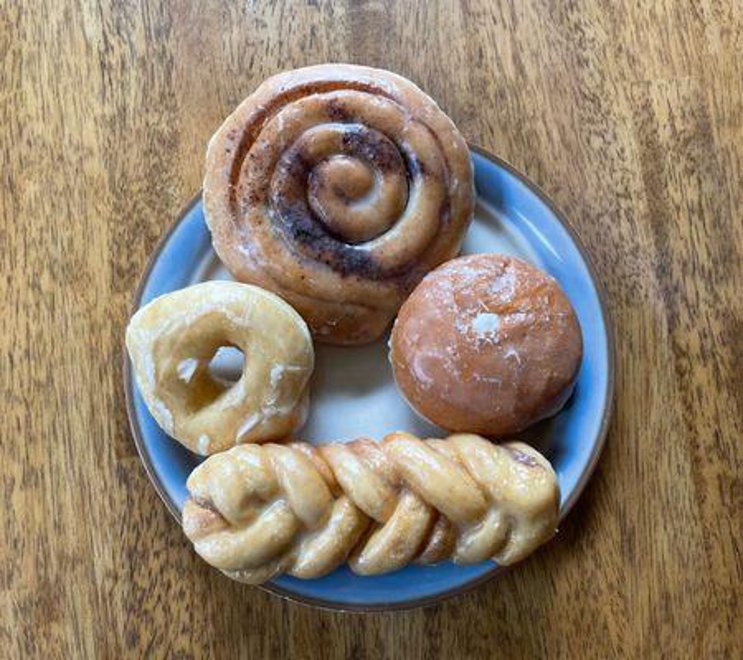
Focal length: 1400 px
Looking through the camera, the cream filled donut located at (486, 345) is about 23.3 inches away.
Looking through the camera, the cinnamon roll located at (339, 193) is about 24.1 inches away.
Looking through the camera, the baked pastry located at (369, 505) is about 22.6 inches away.
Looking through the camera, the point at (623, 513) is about 25.3 inches away.
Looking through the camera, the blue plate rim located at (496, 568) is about 24.0 inches away.
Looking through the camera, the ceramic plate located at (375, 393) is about 25.1 inches away.
